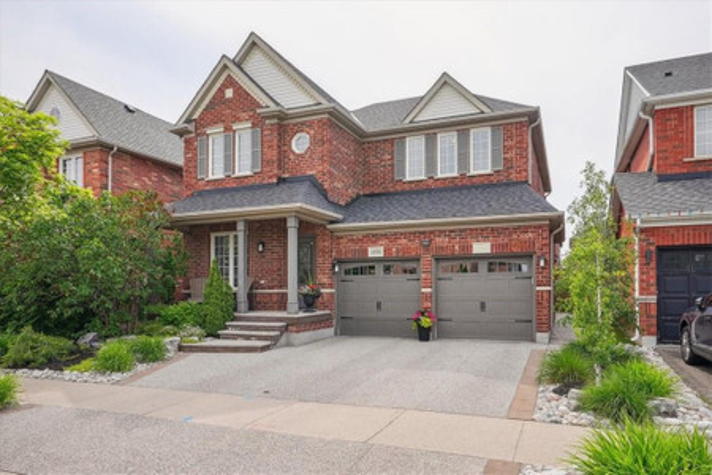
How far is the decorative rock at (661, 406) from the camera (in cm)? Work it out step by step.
Endpoints: (648, 407), (677, 407)
Actual span ≈ 35.9 cm
Apparent span = 677 − 648 = 29 px
Focal length ≈ 510 px
Depth = focal length × actual span / apparent span = 510 × 35.9 / 29 = 631.3 cm
